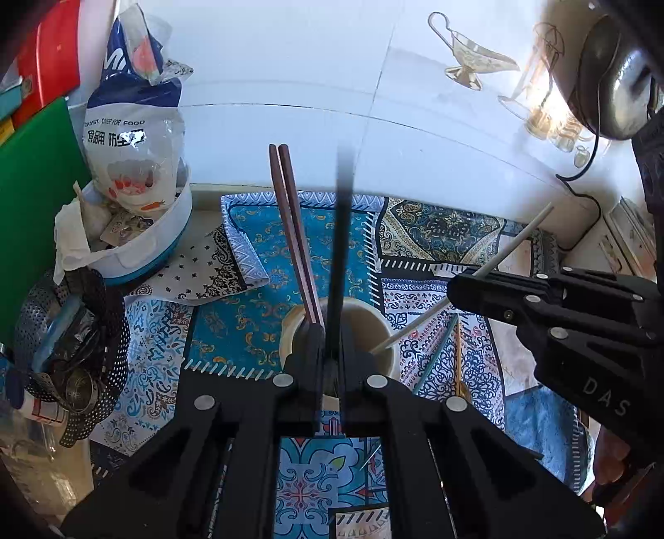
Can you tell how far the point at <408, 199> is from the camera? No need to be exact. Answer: I'd say 15 inches.
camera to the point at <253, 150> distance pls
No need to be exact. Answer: Around 12 inches.
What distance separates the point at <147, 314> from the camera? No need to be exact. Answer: Estimated at 10 inches.
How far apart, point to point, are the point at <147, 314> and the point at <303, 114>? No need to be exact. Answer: 12 inches
